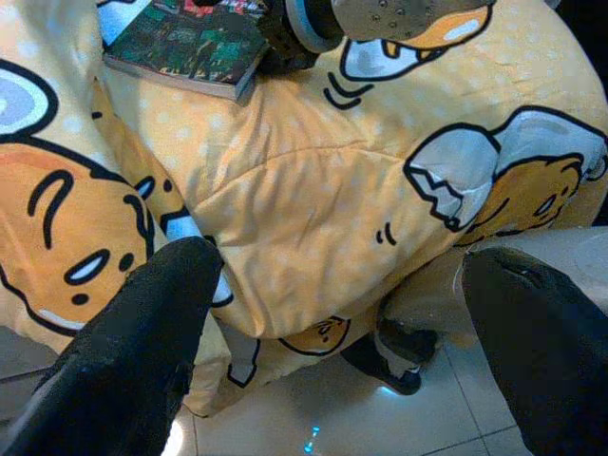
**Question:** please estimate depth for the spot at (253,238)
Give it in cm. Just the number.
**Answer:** 35.6

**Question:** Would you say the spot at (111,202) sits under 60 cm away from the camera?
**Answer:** Yes.

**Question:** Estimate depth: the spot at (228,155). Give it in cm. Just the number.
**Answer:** 32.9

